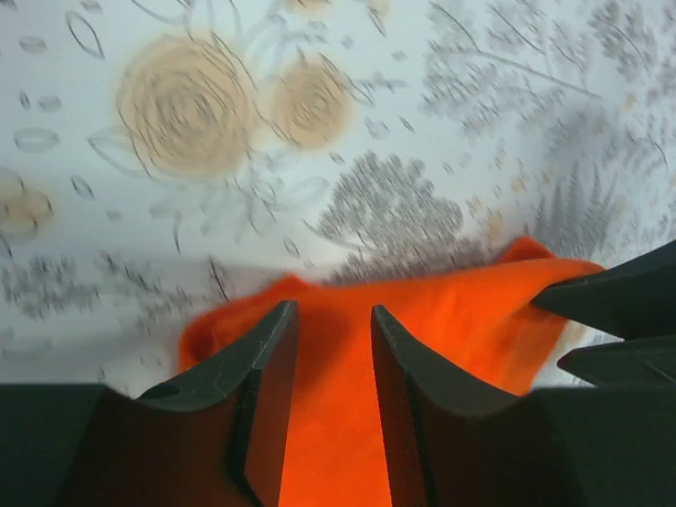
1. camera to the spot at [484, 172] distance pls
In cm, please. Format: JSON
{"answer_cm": 22.1}
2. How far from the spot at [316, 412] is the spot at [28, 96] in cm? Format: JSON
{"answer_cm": 14.5}
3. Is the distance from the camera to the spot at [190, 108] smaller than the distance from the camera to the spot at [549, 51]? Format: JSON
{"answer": true}
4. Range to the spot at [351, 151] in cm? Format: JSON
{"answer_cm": 16.4}
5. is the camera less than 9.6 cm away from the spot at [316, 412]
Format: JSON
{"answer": false}
